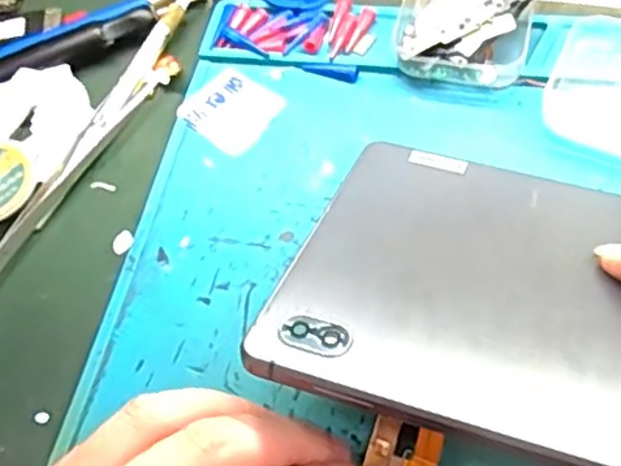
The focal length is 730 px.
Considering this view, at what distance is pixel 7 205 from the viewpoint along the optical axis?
32.9cm

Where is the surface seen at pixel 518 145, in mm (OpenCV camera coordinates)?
(92, -39, 312)

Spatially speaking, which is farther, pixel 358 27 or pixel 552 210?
pixel 358 27

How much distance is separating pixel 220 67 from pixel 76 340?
14.2 cm

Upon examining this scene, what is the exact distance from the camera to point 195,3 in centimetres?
38.0

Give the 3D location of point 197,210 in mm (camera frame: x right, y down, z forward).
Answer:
(-47, -11, 323)

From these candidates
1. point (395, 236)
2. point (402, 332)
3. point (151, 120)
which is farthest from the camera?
point (151, 120)

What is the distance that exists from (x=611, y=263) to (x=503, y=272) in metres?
0.04

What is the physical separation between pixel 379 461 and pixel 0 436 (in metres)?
0.14

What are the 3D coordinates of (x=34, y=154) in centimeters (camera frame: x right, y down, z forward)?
(-12.1, -3.6, 34.2)

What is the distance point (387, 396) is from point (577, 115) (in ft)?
0.55

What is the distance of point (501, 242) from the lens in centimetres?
26.4

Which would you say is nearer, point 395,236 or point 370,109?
point 395,236

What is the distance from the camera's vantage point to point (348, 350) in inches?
9.08

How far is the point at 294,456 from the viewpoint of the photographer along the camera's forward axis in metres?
0.24

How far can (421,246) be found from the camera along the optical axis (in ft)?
0.86

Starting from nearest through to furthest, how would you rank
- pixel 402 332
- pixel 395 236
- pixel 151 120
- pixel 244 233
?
pixel 402 332 < pixel 395 236 < pixel 244 233 < pixel 151 120

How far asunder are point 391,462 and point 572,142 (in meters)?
0.16

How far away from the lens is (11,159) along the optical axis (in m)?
0.34

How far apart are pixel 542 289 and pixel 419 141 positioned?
0.10 meters

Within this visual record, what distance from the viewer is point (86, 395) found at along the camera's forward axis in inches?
11.34

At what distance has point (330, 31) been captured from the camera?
35.3 cm

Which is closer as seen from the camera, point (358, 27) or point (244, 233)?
point (244, 233)
